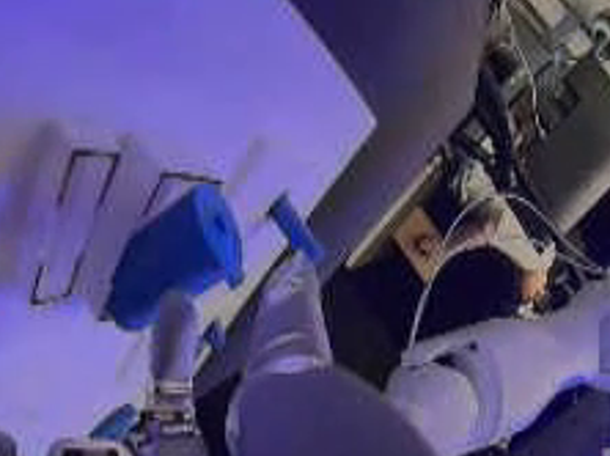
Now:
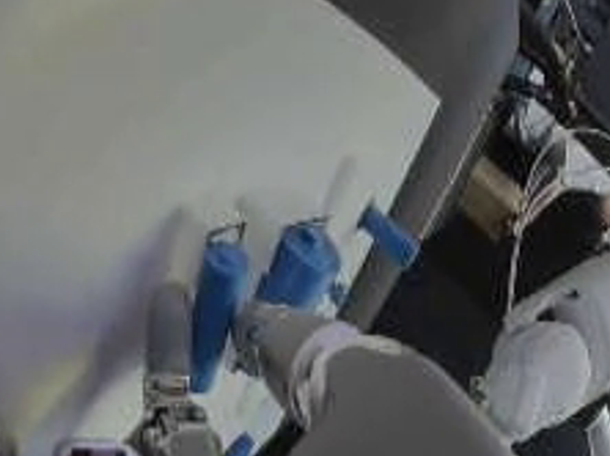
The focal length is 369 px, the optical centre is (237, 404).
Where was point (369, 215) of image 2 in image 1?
[280, 210]
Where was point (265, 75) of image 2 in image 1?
[168, 19]
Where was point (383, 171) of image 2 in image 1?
[300, 172]
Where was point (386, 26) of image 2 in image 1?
[321, 18]
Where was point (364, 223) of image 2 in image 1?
[273, 217]
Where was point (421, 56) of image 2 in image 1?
[360, 66]
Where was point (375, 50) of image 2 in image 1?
[304, 38]
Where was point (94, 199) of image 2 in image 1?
out of view
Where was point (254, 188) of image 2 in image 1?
[143, 136]
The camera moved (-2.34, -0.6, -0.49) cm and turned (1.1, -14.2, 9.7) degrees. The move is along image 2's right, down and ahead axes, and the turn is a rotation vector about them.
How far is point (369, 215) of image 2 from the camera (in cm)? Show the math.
Match in image 1: (280, 210)
Lens distortion: too large to triangulate
Estimated depth ≈ 23.1 cm
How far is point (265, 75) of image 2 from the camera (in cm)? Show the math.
Match in image 1: (168, 19)
Lens distortion: too large to triangulate
Estimated depth ≈ 10.3 cm
